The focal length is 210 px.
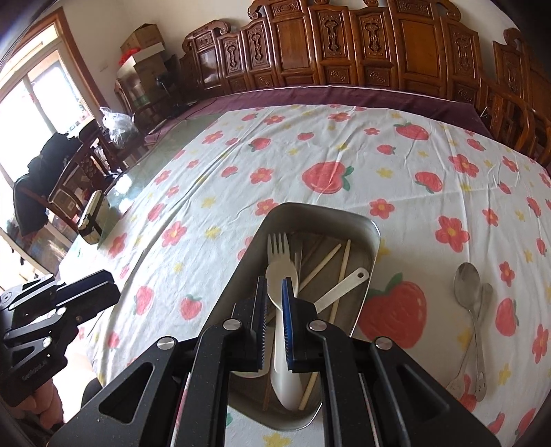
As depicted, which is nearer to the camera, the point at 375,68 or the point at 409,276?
the point at 409,276

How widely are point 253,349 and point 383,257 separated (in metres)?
0.20

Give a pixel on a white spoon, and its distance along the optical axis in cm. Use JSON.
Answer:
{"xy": [341, 287], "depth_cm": 19.0}

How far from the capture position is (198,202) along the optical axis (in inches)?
14.69

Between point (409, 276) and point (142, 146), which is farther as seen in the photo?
point (142, 146)

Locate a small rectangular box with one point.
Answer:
[90, 213]

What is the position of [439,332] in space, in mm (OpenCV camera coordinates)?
(169, 103, 150)

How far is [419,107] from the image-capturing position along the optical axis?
60.2 cm

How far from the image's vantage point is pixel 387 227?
24.0cm

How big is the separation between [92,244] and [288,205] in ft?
1.82

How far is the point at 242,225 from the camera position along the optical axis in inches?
12.06

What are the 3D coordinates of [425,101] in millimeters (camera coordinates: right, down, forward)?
(671, -581, 622)

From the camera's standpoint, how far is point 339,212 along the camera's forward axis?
0.21 metres

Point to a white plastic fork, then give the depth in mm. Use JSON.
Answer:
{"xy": [278, 256], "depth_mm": 225}

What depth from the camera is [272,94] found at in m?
0.98

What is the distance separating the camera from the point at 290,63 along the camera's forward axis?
0.94 metres

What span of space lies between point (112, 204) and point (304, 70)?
1153mm

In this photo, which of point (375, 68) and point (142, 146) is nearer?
point (375, 68)

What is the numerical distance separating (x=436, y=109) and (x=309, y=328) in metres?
0.98

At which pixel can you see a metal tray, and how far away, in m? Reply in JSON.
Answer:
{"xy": [373, 237], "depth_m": 0.192}

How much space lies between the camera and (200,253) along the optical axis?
296mm
